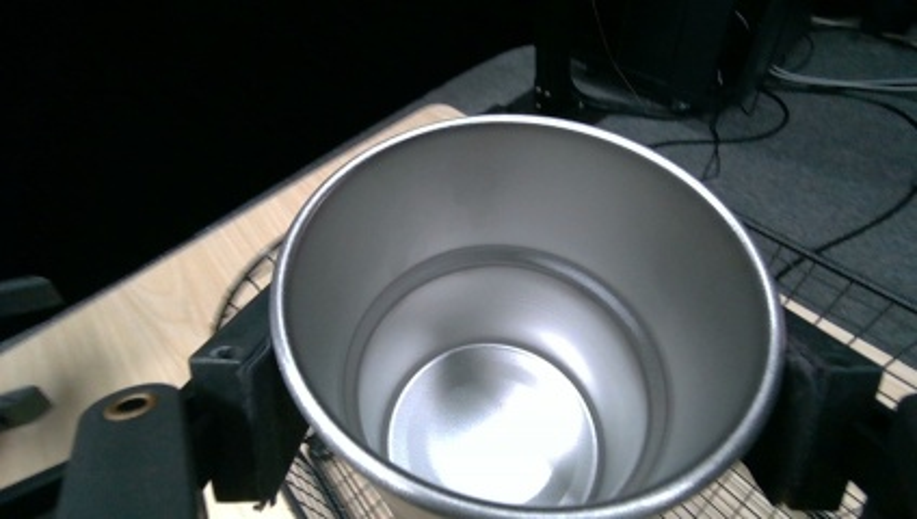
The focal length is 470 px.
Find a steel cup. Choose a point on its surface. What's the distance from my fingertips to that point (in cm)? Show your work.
Where the fingertips would meet: pixel (494, 286), depth ≈ 11.2 cm
Steel cup: pixel (526, 314), depth ≈ 11.3 cm
Ahead = object depth − fingertip depth = 11.3 − 11.2 = 0.1 cm
Right of the fingertips ≈ 0.8 cm
Down from the fingertips ≈ 0.7 cm
Distance = √(ahead² + right² + down²) = √(0.1² + 0.8² + 0.7²) = 1.1 cm
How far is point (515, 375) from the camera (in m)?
0.114
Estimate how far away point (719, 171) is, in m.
1.398
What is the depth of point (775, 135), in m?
1.470
